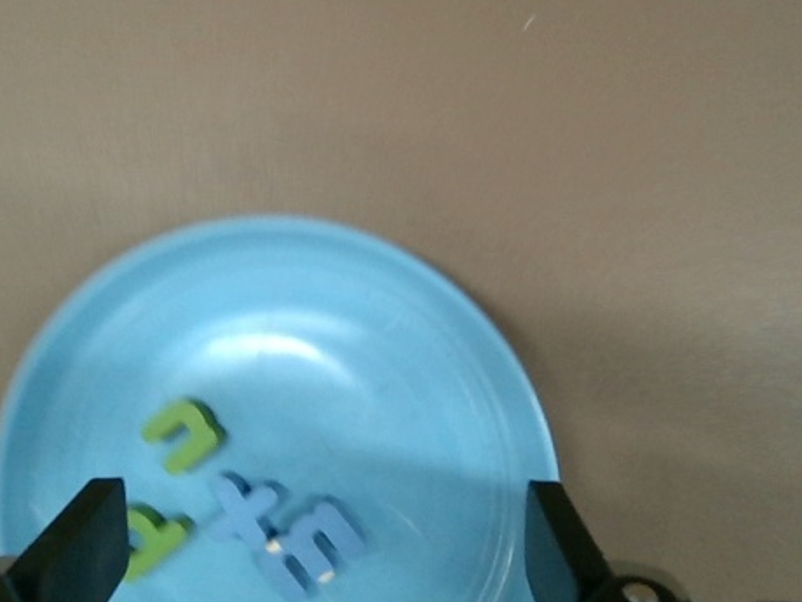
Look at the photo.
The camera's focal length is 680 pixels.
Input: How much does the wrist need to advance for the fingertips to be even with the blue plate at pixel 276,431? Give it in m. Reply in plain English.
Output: The blue plate at pixel 276,431: 0.089 m.
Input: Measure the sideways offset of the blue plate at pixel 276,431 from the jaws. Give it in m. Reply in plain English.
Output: Around 0.024 m to the left.
